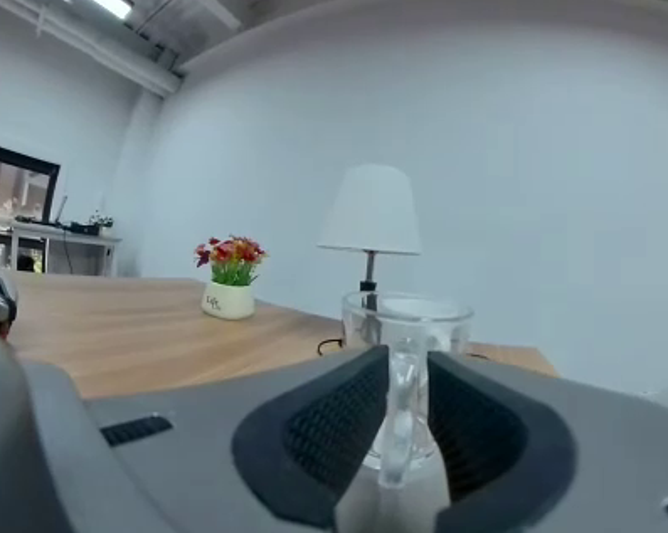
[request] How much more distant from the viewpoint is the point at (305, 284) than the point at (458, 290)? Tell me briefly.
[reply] Roughly 41.9 cm.
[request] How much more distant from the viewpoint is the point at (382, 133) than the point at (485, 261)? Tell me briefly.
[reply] Roughly 23.3 cm.
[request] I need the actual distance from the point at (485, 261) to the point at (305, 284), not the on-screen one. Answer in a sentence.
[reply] I'd say 91.6 cm.
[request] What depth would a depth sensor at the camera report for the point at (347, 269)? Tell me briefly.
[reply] Somewhere near 127.1 cm.
